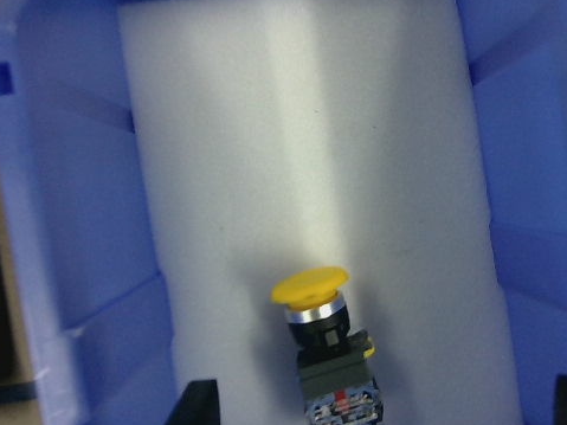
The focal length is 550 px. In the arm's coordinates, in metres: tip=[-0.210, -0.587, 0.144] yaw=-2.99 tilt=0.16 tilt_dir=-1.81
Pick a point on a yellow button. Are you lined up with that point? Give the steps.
Yellow button: at (310, 288)
Where the gripper would land: (352, 318)
Gap right in the picture ≈ -0.021 m
Gap up in the picture ≈ 0.020 m
Picture right, in the arm's axes = (cos(yaw), sin(yaw)) = (cos(-2.99), sin(-2.99)) = (-0.989, -0.151)
Picture up, in the arm's axes = (-sin(yaw), cos(yaw)) = (0.151, -0.989)
Move = gap right · picture right + gap up · picture up = -0.021 · (-0.989, -0.151) + 0.020 · (0.151, -0.989) = (0.024, -0.017) m
Target = tip + move = (-0.210, -0.587) + (0.024, -0.017) = (-0.186, -0.604) m
Distance to move = √(0.024² + (-0.017)²) = 0.029 m
Lined up (within 0.02 m)? 0.029 ≥ 0.02, so no
